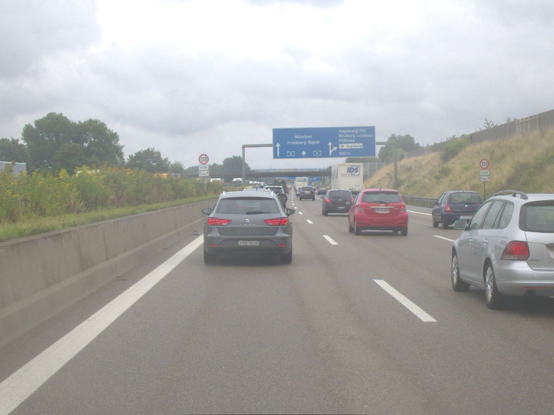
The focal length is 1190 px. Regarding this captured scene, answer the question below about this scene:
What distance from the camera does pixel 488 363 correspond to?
10.4m

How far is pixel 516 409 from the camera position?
809 cm

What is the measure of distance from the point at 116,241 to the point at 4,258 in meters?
7.87

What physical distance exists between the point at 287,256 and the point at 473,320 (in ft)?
25.4

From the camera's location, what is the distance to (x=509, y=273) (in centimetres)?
1388

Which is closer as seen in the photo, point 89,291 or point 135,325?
point 135,325

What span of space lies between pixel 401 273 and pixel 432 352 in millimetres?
9941

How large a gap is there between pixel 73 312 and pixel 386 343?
4306 mm

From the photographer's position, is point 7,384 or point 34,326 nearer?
point 7,384

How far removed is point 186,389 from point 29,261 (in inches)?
167

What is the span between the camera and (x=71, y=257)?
15.0 meters

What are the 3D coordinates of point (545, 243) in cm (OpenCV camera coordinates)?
(288, 38, 1276)

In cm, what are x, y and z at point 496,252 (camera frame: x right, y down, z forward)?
(274, 56, 1485)

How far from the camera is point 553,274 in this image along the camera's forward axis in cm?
1259

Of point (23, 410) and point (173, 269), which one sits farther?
point (173, 269)

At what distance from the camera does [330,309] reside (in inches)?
580

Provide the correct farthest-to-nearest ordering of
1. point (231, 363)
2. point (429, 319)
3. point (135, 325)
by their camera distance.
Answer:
point (429, 319)
point (135, 325)
point (231, 363)

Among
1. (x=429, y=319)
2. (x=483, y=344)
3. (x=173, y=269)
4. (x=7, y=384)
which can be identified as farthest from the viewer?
(x=173, y=269)

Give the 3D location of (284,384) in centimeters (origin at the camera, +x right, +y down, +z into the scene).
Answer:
(5, 136, 921)

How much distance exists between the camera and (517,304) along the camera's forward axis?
44.6 feet

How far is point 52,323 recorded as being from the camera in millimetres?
12931

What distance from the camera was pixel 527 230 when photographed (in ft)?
42.2

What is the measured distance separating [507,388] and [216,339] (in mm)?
3557
